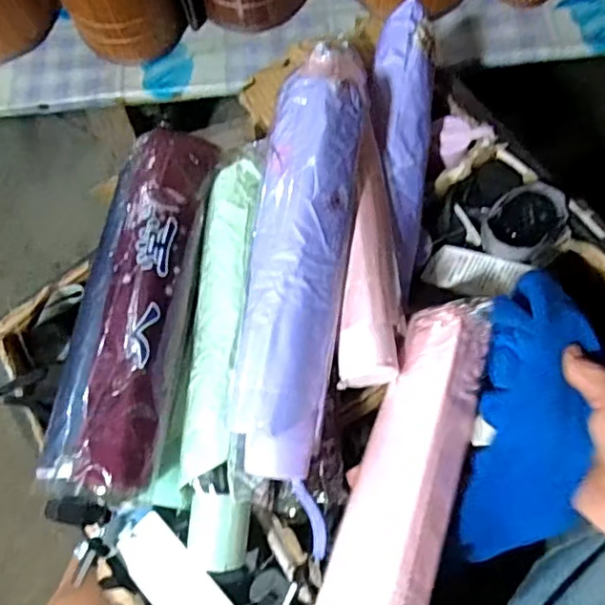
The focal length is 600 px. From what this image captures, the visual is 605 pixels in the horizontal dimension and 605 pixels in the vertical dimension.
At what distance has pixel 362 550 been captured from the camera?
0.365 m

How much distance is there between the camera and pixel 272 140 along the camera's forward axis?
41.4cm

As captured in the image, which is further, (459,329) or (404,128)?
(404,128)

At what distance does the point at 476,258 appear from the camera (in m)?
0.493

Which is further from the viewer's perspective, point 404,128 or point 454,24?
point 454,24

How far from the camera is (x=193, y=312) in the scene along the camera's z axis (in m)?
0.415

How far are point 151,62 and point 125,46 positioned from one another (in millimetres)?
41

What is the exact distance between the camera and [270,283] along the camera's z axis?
1.246ft

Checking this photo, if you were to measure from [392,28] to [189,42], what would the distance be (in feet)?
1.037

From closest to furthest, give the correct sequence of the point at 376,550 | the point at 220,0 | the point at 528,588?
1. the point at 376,550
2. the point at 528,588
3. the point at 220,0

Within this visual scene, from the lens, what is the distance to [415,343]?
40.5 centimetres

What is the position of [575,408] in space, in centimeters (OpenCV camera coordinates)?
(16.4, 6.4, 35.9)

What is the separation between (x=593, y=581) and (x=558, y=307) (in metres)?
0.203

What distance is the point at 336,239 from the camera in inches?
15.58

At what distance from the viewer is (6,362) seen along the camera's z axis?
1.593ft

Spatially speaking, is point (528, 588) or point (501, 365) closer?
point (501, 365)

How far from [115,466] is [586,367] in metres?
0.290

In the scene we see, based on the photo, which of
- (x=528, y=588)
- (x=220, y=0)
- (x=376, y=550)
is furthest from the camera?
(x=220, y=0)

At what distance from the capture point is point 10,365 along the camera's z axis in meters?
0.487

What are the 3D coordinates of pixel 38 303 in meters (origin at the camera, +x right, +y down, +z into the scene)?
(-0.223, 0.001, 0.505)

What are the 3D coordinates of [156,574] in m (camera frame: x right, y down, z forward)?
(-0.104, 0.193, 0.424)

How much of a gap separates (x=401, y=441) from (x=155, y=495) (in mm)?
166

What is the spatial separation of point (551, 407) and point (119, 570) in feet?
1.018
